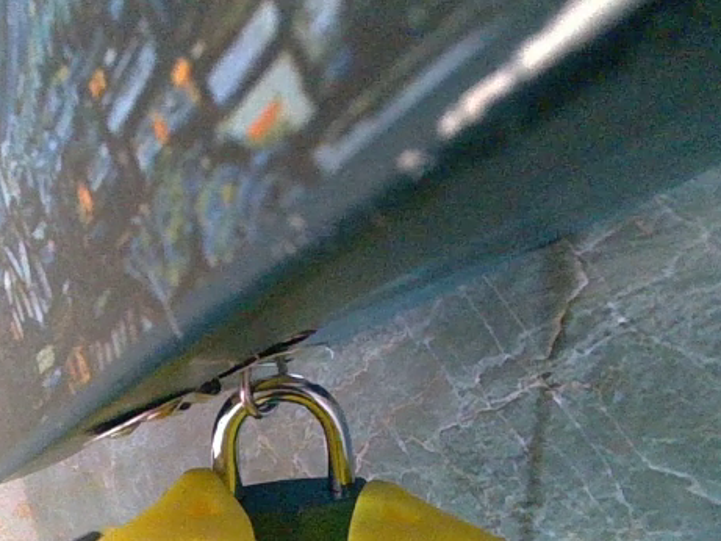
[request] the depth at the surface at (662,297)? Roughly is fine.
[reply] About 9 centimetres.
[request] the depth at the surface at (601,469)? Roughly is fine.
[reply] About 10 centimetres.
[request] the depth at the surface at (318,379)? Roughly is fine.
[reply] About 15 centimetres.
